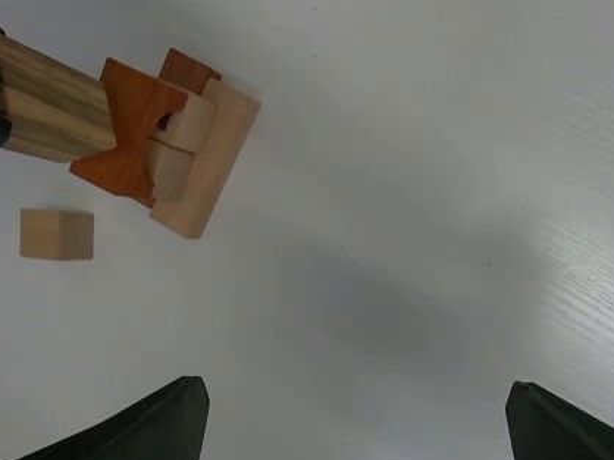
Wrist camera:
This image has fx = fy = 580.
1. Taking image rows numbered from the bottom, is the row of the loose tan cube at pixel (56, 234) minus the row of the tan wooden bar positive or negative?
negative
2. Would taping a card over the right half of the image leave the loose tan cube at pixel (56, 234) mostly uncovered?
yes
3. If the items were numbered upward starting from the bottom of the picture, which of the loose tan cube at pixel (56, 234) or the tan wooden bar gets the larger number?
the tan wooden bar
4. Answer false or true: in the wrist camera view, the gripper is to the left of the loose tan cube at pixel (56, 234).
false
